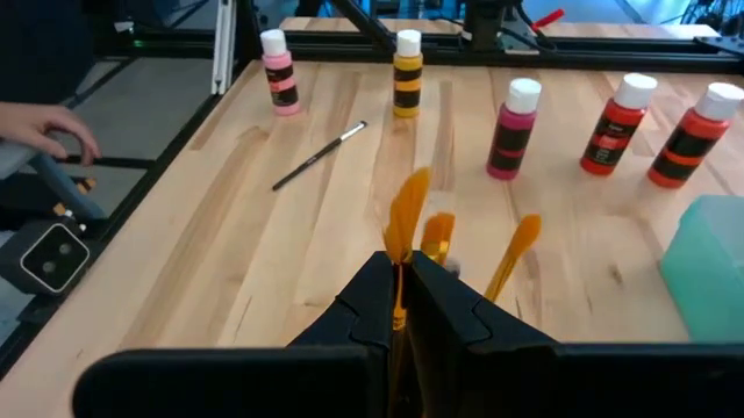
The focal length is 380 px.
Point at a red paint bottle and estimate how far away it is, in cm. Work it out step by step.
Pixel: (621, 117)
Opposite edges: (593, 174), (643, 74)
Apparent size = √((643 − 593)² + (174 − 74)²) = 112 px
True size ≈ 10.2 cm
Depth = focal length × true size / apparent size = 380 × 10.2 / 112 = 34.6 cm
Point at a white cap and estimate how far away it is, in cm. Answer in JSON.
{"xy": [716, 105], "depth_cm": 31.6}
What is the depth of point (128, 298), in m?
0.305
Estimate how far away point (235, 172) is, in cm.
41.2
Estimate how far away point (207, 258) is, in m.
0.332
